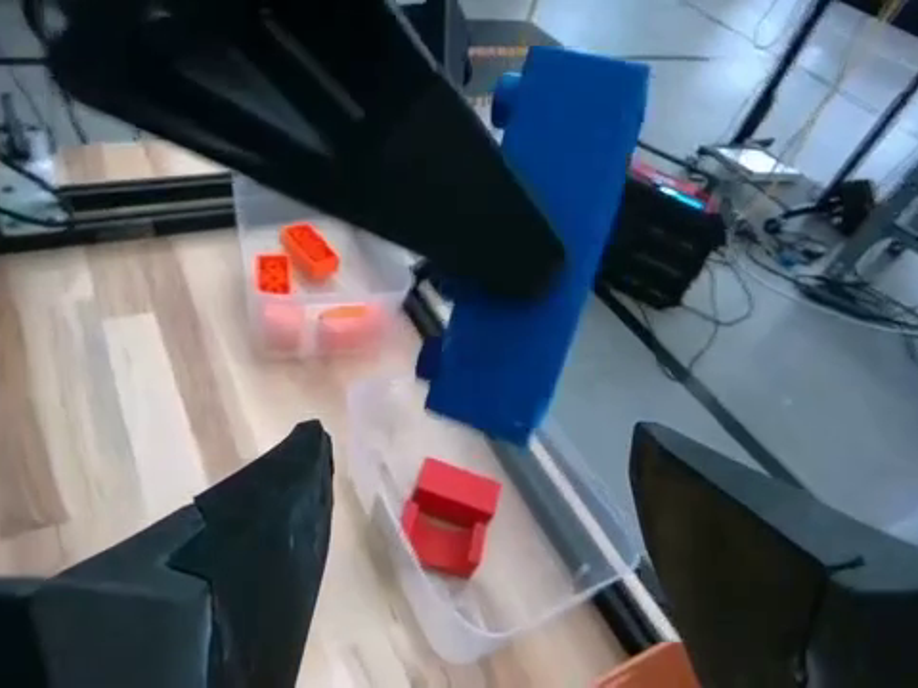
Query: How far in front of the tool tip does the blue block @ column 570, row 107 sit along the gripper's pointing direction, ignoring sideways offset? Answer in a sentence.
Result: The forward offset of the blue block @ column 570, row 107 from the gripper's fingertips along the gripper's axis is 1.1 cm.
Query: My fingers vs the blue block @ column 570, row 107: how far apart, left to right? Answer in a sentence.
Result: The lateral move that lines the hand up with the blue block @ column 570, row 107 is 1.4 cm right.
